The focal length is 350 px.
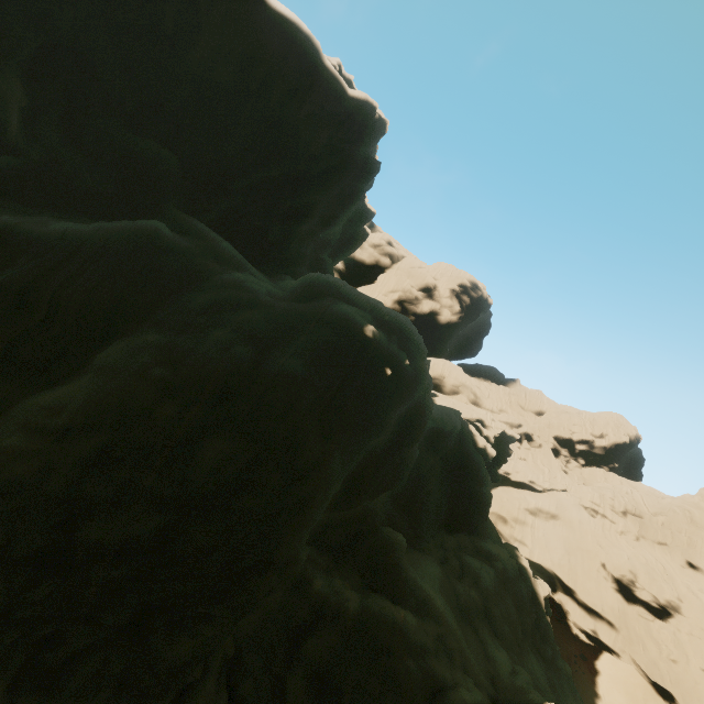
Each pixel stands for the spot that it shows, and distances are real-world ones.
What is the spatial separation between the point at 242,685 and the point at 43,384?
1604 cm

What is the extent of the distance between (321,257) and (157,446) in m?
31.6

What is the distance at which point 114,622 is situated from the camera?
1244 cm

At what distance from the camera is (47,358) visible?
16.5 m

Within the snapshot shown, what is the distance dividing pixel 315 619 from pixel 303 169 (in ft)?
97.4

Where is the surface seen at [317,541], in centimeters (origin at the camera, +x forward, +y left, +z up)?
(2162, 213, -1166)

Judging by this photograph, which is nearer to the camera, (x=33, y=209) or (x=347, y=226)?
(x=33, y=209)

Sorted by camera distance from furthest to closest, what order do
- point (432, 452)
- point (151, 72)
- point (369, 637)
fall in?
point (432, 452) → point (151, 72) → point (369, 637)

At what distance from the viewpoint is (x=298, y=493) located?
12.6m

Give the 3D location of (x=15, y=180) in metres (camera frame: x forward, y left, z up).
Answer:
(20.05, 19.14, 9.74)

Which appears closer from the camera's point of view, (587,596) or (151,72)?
(151,72)

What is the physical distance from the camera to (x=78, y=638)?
12211 millimetres

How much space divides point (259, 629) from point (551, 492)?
5241cm

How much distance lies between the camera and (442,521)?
3052cm

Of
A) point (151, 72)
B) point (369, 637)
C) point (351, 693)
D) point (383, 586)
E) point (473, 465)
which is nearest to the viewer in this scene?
point (351, 693)

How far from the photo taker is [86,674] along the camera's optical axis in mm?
12141

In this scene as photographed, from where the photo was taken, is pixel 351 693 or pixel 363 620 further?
pixel 363 620

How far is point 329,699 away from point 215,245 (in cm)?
2421

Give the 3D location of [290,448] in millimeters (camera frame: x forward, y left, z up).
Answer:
(13203, 2290, -3610)

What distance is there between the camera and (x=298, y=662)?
16297 mm

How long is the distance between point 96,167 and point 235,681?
1102 inches

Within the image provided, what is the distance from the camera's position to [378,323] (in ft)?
64.3

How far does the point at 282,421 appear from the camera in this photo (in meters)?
13.5
